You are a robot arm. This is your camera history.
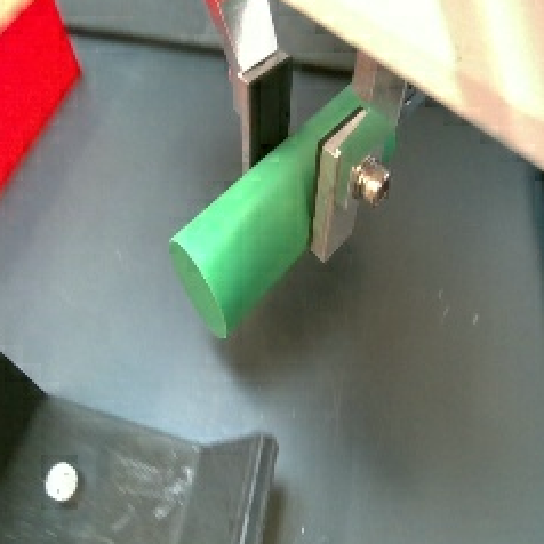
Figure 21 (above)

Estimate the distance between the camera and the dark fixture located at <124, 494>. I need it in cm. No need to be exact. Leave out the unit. 13
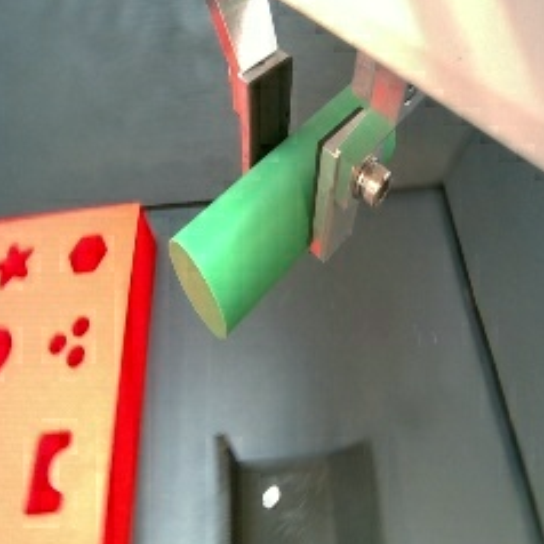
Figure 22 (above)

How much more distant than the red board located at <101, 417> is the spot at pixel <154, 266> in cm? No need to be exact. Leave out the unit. 11
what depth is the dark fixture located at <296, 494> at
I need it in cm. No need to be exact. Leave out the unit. 27
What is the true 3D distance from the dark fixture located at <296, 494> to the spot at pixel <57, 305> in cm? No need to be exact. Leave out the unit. 23
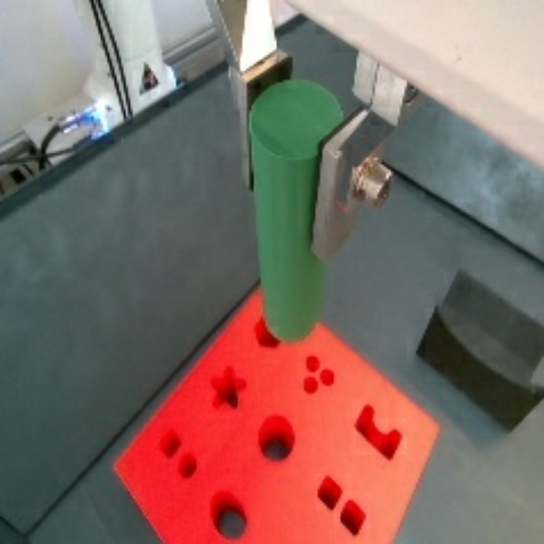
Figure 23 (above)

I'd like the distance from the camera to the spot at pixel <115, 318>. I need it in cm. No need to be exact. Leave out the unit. 41
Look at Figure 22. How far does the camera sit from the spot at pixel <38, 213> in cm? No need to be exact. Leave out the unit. 41
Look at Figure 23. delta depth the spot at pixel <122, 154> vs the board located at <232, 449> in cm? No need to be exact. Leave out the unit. 7
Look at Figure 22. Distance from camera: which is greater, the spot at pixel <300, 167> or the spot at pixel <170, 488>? spot at pixel <170, 488>
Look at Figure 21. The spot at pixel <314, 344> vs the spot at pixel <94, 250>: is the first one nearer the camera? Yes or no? yes
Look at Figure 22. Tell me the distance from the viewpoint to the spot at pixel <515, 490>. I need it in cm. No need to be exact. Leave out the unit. 27
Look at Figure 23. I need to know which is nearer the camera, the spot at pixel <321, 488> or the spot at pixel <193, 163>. spot at pixel <321, 488>
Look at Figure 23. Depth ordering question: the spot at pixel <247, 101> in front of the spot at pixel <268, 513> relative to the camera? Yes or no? yes
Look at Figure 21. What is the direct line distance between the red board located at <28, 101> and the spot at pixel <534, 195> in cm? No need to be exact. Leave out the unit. 31
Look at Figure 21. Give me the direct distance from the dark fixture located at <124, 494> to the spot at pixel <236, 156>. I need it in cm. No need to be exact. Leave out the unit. 15
